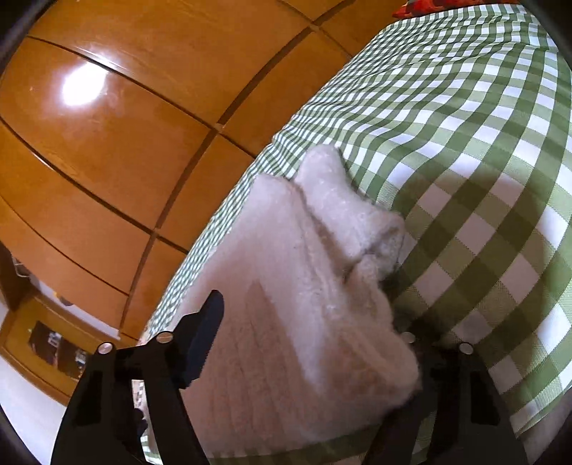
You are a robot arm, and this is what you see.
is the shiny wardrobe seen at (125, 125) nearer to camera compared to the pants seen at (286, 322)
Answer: Nope.
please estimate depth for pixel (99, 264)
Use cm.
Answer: 63.1 centimeters.
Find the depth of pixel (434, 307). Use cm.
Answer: 7.5 centimeters.
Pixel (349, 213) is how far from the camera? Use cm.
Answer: 11.8 centimeters.
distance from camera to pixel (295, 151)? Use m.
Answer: 0.300 meters.
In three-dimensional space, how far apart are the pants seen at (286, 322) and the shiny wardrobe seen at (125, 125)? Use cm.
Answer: 63.9 centimeters.
